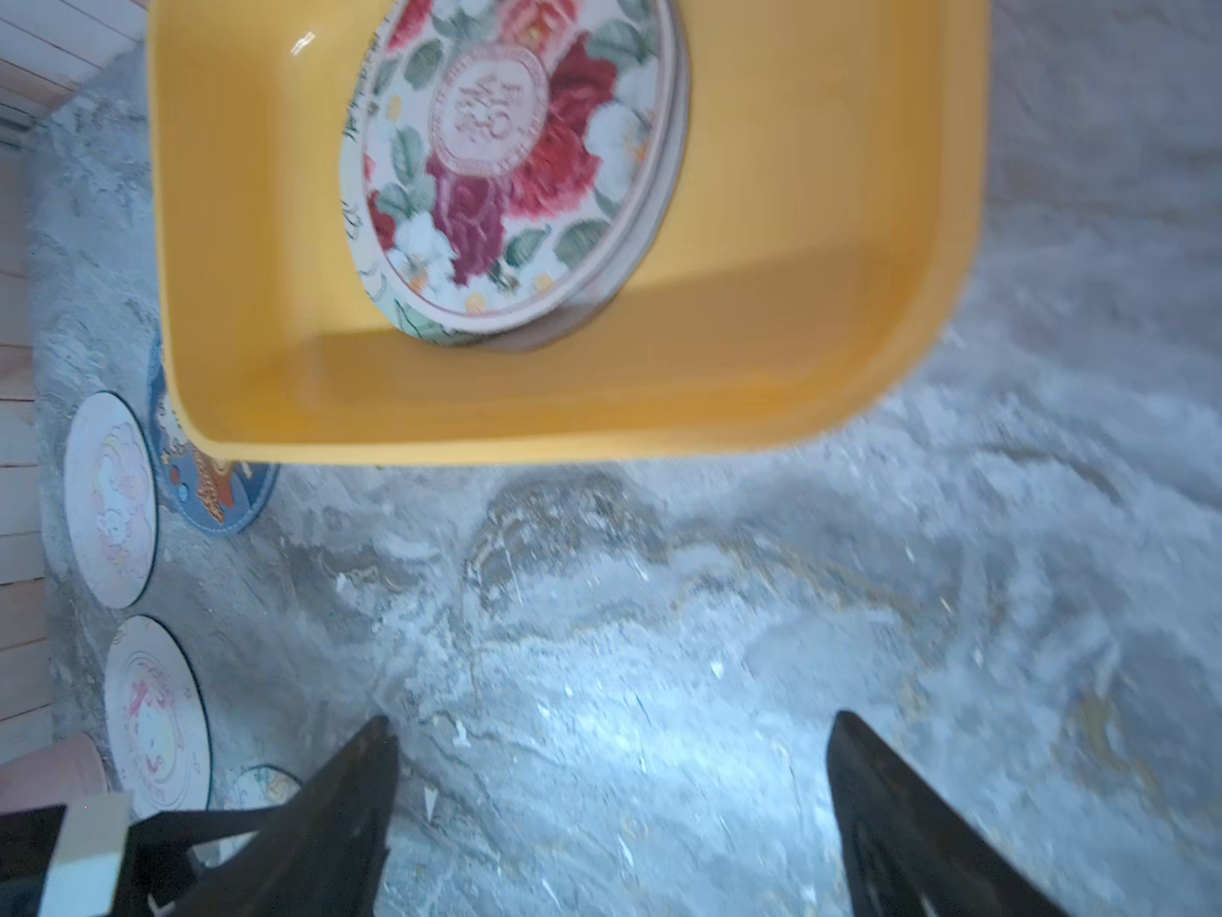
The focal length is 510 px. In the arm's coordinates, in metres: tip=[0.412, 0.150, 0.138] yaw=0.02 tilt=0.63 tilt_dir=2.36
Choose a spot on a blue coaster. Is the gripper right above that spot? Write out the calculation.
Blue coaster: pixel (216, 491)
Where the gripper would land: (766, 581)
Gap right in the image ~ -0.408 m
Gap up in the image ~ 0.013 m
Image right, in the arm's axes = (cos(yaw), sin(yaw)) = (cos(0.02), sin(0.02)) = (1.000, 0.020)
Image up, in the arm's axes = (-sin(yaw), cos(yaw)) = (-0.020, 1.000)
Move = gap right * image right + gap up * image up = -0.408 * (1.000, 0.020) + 0.013 * (-0.020, 1.000) = (-0.408, 0.005) m
Goal = tip + move = (0.412, 0.150) + (-0.408, 0.005) = (0.004, 0.155) m
Length of the move = sqrt((-0.408)**2 + 0.005**2) = 0.408 m
Lined up (within 0.02 m)? 0.408 >= 0.02, so no
